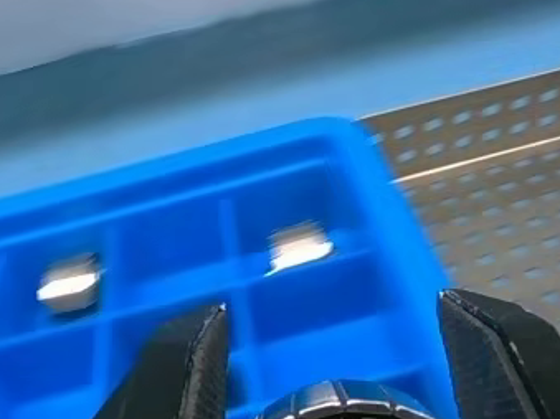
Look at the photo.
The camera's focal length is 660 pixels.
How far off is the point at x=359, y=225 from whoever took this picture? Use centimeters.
26.8
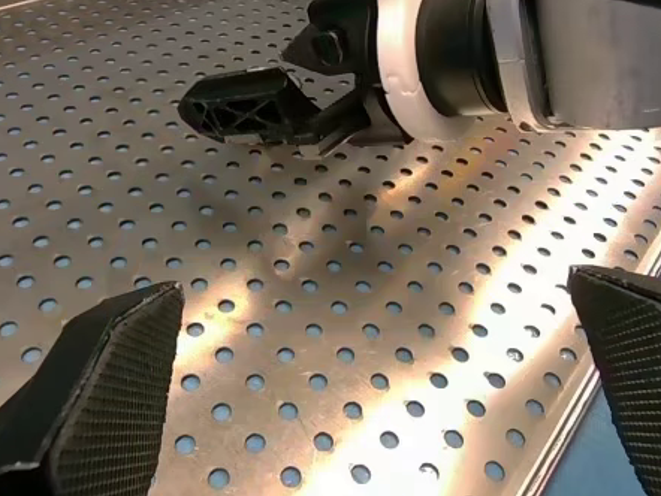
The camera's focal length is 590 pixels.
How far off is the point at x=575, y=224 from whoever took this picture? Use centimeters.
29.4
